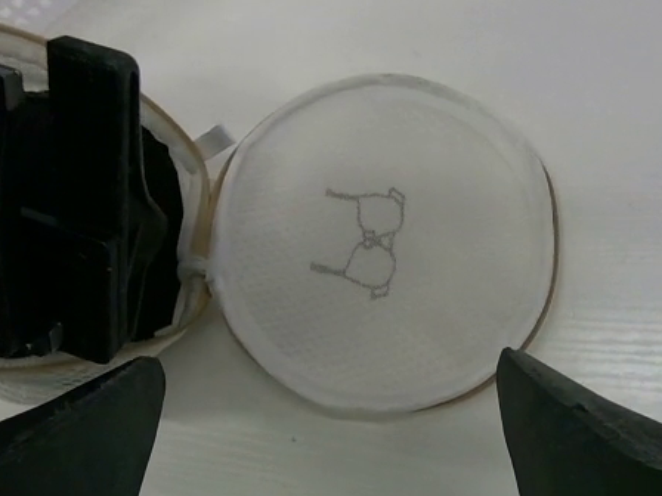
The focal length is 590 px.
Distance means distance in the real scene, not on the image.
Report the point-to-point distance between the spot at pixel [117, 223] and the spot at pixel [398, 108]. 16.2 cm
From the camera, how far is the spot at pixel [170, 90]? 36.1 cm
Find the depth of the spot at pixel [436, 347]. 26.1 cm
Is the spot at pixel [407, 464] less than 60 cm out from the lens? yep
